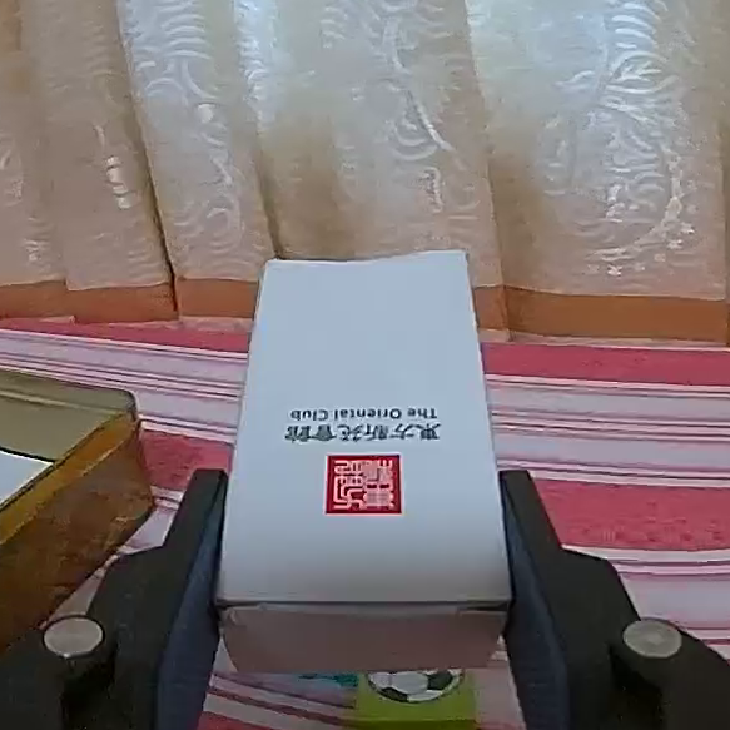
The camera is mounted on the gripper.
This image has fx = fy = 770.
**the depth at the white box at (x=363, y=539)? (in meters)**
roughly 0.103 m

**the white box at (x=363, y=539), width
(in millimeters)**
roughly 40 mm

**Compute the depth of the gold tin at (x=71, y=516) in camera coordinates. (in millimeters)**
roughly 269 mm

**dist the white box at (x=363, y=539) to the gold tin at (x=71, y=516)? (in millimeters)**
roughly 205 mm

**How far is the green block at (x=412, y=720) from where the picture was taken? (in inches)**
roughly 6.8 in

